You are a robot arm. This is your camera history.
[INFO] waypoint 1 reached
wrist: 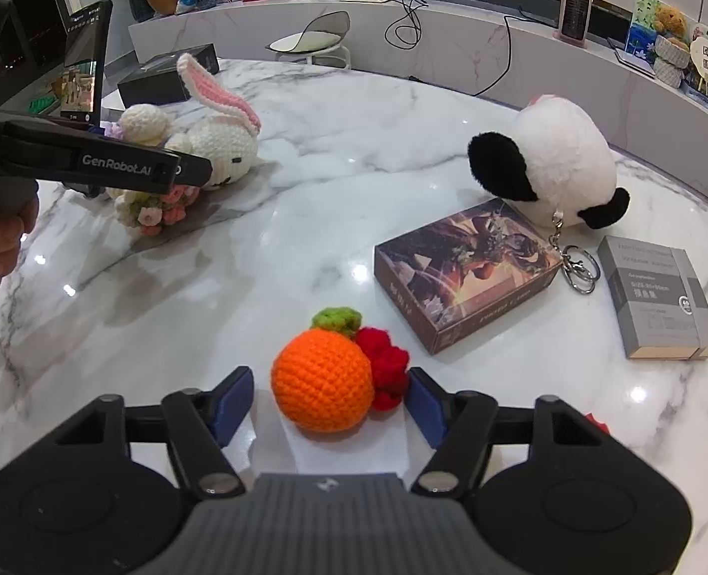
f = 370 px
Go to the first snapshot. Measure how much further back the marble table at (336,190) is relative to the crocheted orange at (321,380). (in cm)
Roughly 13.3 centimetres.
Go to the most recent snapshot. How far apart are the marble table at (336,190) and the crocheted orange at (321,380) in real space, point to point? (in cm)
Roughly 16.4 centimetres.
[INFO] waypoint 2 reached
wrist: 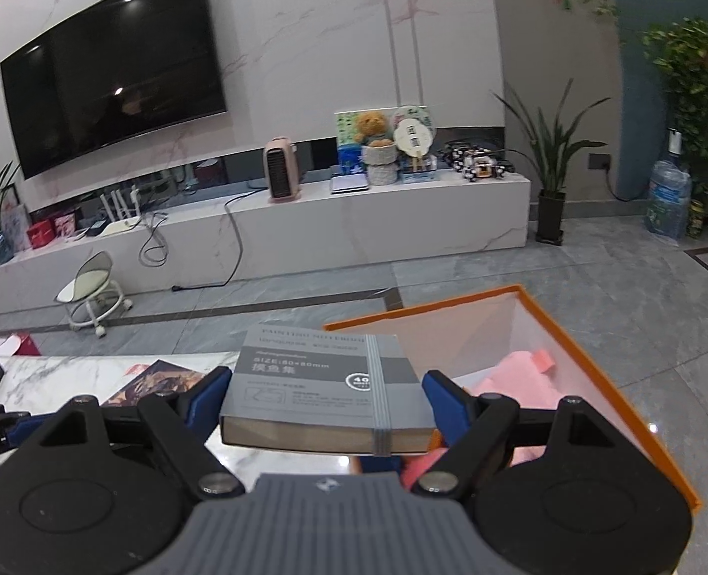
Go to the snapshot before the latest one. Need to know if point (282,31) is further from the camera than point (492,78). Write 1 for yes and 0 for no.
1
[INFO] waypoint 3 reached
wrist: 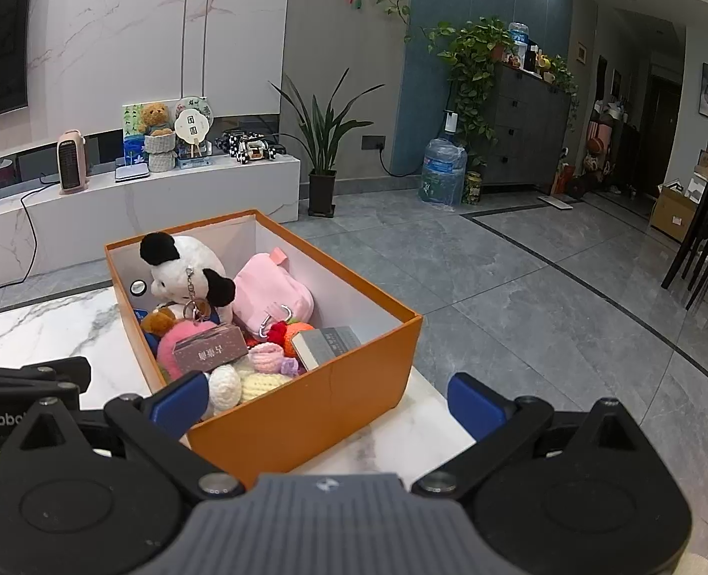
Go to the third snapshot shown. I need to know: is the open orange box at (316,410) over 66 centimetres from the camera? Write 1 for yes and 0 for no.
0
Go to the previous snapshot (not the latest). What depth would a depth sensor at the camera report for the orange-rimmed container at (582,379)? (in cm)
Roughly 27.4 centimetres.
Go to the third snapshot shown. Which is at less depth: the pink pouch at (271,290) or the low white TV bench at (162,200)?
The pink pouch.
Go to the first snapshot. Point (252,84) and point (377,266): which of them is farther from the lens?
Point (252,84).
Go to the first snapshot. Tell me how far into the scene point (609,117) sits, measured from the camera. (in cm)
Roughly 96.5 centimetres.
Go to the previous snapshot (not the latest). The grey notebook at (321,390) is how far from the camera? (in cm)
Roughly 13.1 centimetres.
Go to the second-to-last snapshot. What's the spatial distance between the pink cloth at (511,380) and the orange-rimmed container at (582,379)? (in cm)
Roughly 7.4 centimetres.
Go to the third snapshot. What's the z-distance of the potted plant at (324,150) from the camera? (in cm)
Roughly 171.9 centimetres.
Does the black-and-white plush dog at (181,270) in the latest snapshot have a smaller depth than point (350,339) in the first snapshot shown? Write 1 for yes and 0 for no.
0
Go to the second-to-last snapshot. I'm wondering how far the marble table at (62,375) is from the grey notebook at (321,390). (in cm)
Roughly 59.4 centimetres.
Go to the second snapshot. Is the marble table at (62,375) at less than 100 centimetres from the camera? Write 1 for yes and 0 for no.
1
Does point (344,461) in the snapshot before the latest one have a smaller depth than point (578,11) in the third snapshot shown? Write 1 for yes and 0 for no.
1
